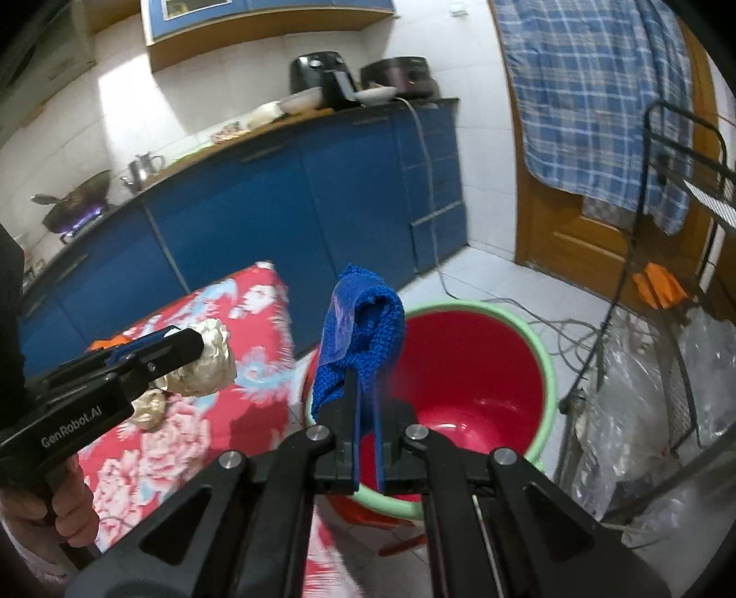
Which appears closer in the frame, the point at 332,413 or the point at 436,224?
the point at 332,413

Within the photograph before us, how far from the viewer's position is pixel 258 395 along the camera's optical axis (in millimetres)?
256

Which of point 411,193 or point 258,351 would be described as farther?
point 411,193

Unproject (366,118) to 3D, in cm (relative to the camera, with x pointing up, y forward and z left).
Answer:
(63.2, 81.0, 0.0)

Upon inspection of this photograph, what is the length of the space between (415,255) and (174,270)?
37.42 inches

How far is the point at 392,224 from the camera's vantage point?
1.078 m

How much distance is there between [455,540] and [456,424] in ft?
1.474

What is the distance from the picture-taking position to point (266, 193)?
735 millimetres

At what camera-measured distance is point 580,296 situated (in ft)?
3.164

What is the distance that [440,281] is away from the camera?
126.1 cm

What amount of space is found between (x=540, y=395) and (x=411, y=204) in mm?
999

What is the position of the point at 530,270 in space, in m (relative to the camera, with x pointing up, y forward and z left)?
(0.164, 1.176, -0.776)

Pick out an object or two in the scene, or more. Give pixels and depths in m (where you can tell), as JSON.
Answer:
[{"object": "blue knitted cloth", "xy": [364, 341], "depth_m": 0.130}, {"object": "black wire rack", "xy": [681, 276]}]

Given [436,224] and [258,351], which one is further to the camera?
[436,224]

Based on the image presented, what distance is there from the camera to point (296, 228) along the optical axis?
2.760 ft

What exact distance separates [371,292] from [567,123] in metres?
1.103

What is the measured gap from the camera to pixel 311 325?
1032mm

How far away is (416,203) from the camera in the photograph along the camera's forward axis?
110.9 centimetres
